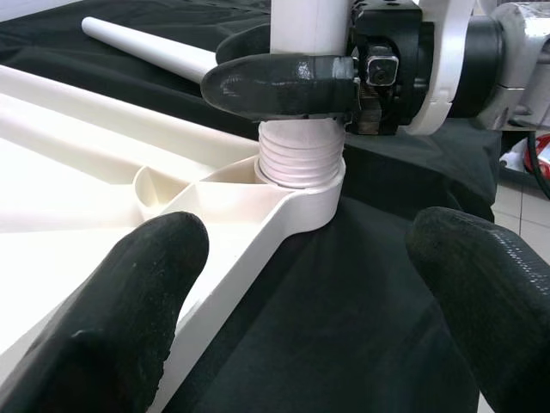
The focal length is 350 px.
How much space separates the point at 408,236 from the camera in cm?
10.2

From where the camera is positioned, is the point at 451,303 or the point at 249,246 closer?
the point at 451,303

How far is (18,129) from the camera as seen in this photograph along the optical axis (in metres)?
0.251

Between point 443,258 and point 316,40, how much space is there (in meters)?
0.107

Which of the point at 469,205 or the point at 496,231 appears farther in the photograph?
the point at 469,205

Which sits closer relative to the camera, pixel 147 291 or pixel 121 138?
pixel 147 291

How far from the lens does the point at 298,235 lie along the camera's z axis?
0.690 ft

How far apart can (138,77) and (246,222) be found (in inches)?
9.05

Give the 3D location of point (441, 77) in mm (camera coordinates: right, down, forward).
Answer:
(66, -51, 140)

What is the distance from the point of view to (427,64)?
14.2cm

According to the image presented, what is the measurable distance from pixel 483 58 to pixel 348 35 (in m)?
0.056

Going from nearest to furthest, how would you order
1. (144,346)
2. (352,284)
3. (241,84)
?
(144,346) < (241,84) < (352,284)

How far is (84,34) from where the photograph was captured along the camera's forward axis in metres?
0.430

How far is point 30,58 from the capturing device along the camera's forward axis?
14.13 inches

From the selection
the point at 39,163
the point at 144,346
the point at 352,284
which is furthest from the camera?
the point at 39,163

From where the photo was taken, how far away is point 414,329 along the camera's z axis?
161 mm

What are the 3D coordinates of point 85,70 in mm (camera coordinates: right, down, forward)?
(-190, -133, 344)

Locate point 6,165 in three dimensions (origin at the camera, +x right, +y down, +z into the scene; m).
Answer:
(-0.179, -0.026, 0.230)

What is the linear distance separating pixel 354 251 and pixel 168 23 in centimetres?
43.1

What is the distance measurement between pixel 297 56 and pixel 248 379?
0.135 metres

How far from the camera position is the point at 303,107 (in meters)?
0.145

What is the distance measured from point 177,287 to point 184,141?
172 mm

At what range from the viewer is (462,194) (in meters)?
0.236
